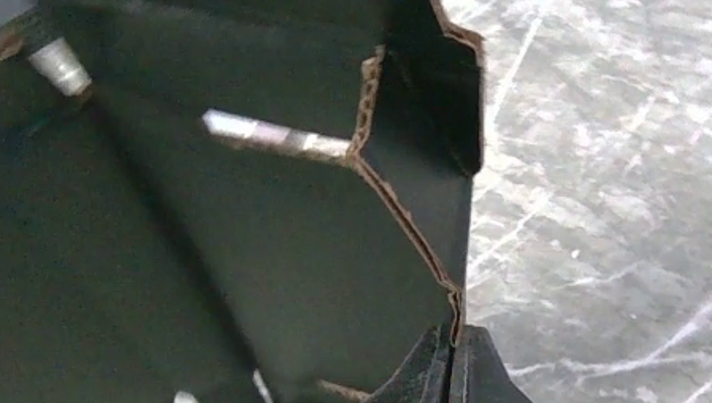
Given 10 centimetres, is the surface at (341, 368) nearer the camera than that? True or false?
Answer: False.
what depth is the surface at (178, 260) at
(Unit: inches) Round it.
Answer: Approximately 7 inches.
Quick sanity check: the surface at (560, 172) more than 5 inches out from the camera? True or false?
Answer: True.
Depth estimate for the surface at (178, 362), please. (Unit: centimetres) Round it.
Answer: 21 centimetres.
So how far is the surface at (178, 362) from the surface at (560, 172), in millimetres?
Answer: Looks like 166 millimetres.
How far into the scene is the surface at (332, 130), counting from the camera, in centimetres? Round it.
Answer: I'd estimate 13 centimetres.
